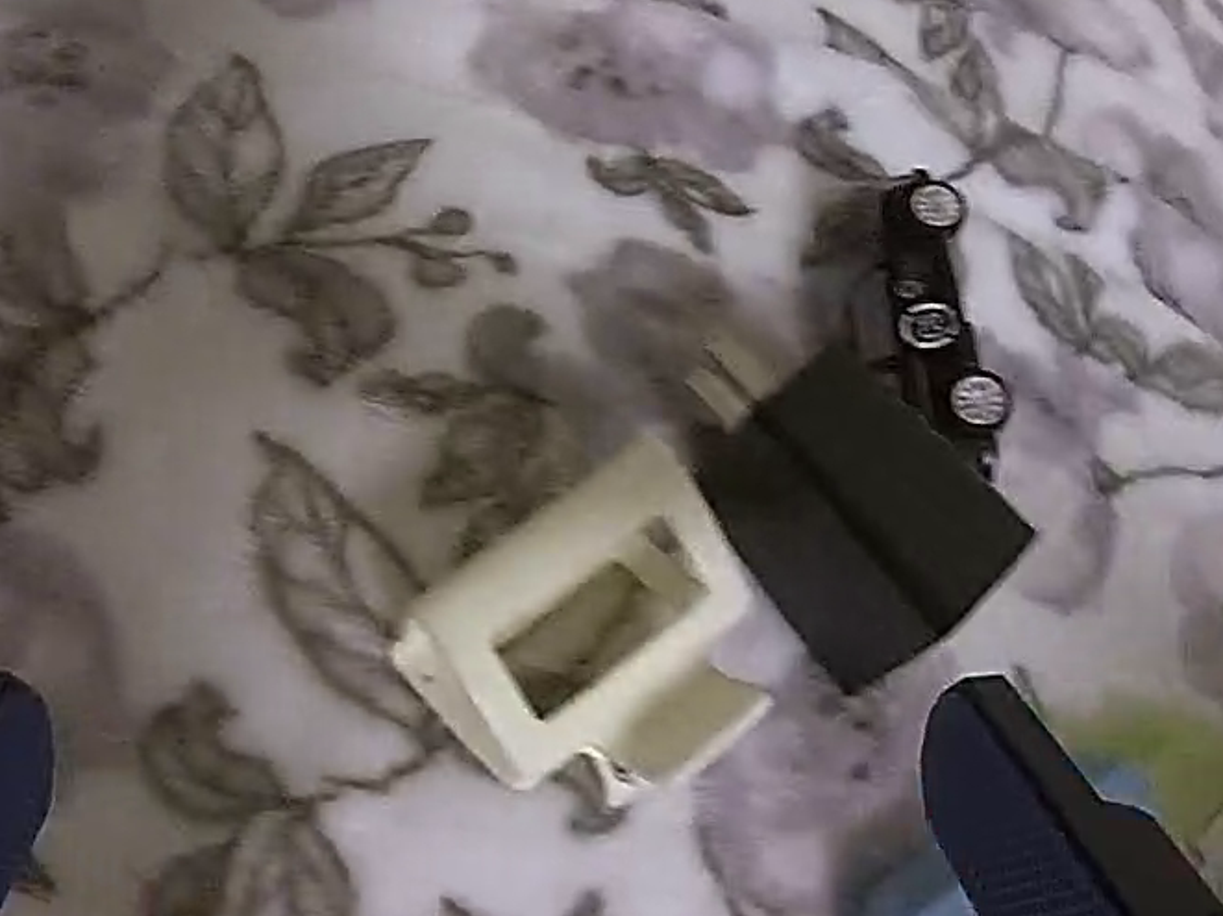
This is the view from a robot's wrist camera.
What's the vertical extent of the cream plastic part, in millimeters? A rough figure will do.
29 mm.
